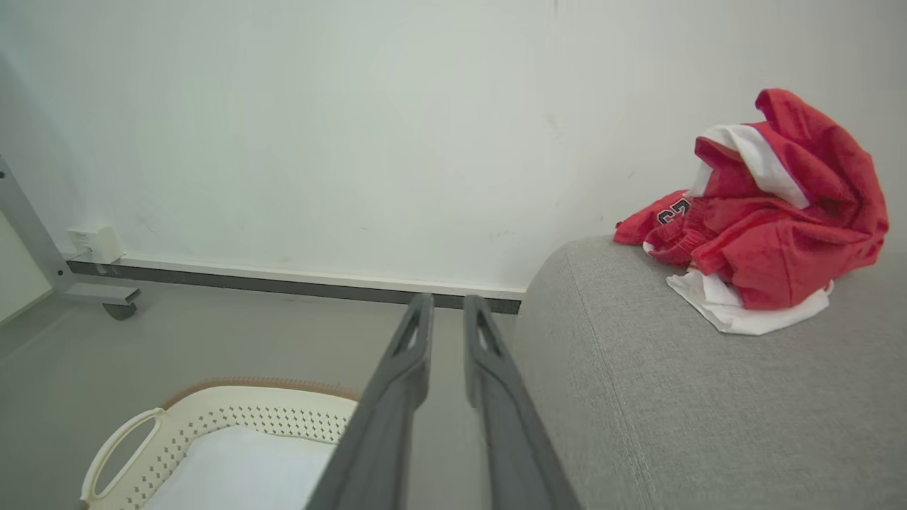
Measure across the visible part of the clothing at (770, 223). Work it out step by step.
Real span ≈ 14.5 cm
Endpoints: (694, 152), (832, 281)
Apparent span = sqrt((832 - 694)^2 + (281 - 152)^2) = 189 px
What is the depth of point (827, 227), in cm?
22.7
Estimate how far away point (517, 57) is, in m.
0.546
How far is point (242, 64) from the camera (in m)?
0.591
